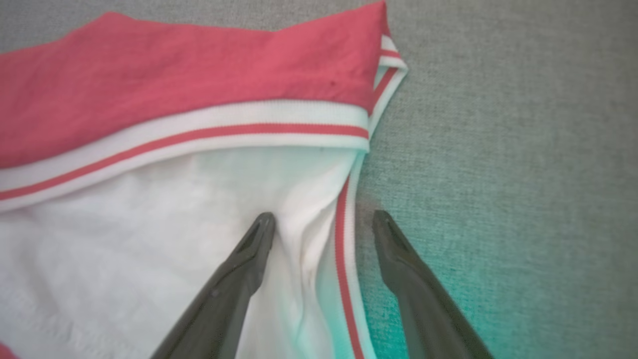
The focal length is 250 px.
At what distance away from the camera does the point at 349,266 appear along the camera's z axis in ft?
0.309

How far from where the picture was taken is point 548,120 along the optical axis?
9.9 centimetres

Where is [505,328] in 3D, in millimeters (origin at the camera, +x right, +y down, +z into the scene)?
(69, 48, 89)

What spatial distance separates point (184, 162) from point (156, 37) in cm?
5.7

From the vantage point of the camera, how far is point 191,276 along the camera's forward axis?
9.7 cm

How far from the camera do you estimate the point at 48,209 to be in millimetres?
100

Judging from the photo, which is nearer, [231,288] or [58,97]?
[231,288]

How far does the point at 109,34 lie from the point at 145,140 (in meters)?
0.052

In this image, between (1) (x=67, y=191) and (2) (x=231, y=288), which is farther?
(1) (x=67, y=191)

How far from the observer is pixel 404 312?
0.073 meters

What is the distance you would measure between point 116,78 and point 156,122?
0.027 metres

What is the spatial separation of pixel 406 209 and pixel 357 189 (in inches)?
0.82

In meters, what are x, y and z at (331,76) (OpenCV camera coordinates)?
(0.005, -0.048, 0.094)

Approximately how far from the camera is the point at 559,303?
8.8cm

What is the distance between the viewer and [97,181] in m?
0.097

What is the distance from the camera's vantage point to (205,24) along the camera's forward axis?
123 mm

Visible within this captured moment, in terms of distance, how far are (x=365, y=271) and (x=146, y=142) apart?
100 mm

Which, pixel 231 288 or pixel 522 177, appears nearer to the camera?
pixel 231 288

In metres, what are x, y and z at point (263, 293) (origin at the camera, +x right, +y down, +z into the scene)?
(-0.022, 0.036, 0.095)

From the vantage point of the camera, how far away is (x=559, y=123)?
0.322 ft

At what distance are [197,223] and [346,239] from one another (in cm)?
6.1
